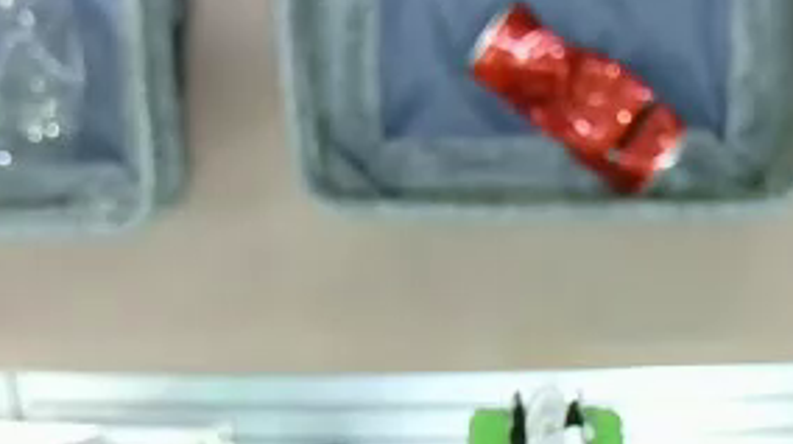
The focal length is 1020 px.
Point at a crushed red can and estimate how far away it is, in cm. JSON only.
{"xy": [576, 93], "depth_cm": 55.5}
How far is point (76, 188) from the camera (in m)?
0.62
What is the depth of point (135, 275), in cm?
64.4
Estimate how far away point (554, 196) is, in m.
0.58
